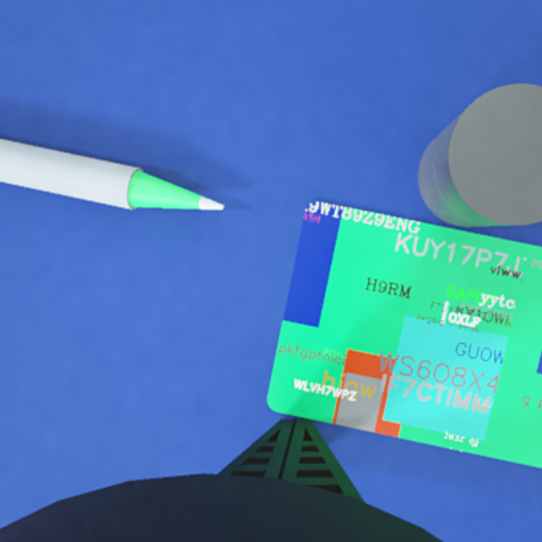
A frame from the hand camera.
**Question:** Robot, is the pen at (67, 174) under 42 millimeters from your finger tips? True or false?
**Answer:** false

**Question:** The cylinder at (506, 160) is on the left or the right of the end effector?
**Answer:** right

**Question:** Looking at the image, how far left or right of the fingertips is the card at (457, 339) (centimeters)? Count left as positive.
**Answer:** -4.0

